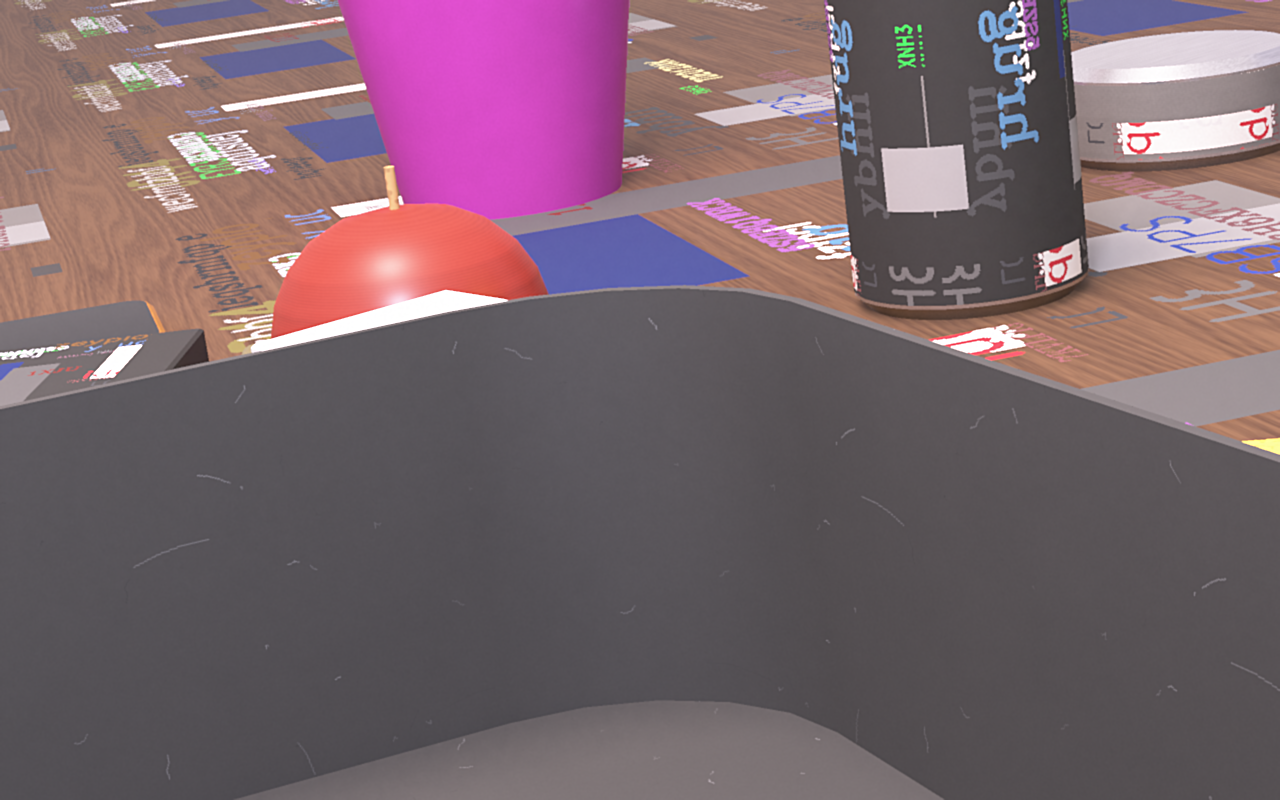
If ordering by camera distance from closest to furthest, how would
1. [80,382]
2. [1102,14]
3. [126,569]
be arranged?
1. [126,569]
2. [80,382]
3. [1102,14]

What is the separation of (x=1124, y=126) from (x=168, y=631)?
1.735 feet

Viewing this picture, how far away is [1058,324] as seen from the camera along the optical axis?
2.314 feet

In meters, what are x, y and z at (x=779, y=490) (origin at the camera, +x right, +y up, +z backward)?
(0.023, -0.015, -0.440)

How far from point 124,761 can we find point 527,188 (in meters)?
0.535

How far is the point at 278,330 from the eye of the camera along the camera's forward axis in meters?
0.629

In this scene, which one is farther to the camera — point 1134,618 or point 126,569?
point 126,569

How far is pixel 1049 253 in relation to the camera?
721 millimetres

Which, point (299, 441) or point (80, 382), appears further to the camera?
point (80, 382)

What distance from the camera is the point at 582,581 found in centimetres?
46.2

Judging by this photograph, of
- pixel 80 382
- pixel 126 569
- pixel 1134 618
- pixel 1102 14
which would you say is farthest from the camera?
pixel 1102 14

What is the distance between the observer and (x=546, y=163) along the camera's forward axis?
95.1 cm

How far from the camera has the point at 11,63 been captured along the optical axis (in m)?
1.702

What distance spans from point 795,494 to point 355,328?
16.3cm

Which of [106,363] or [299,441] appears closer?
[299,441]

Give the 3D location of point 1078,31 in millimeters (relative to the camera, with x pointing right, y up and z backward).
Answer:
(205, 173, -1242)

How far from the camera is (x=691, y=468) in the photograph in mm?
452

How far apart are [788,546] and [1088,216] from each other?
418 millimetres

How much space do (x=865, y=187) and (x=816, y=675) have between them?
0.992ft

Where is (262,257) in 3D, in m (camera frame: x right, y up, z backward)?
(-0.134, 0.051, -0.940)

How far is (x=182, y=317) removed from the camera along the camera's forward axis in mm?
855

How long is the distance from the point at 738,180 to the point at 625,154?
0.324 ft

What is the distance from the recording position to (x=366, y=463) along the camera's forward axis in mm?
445
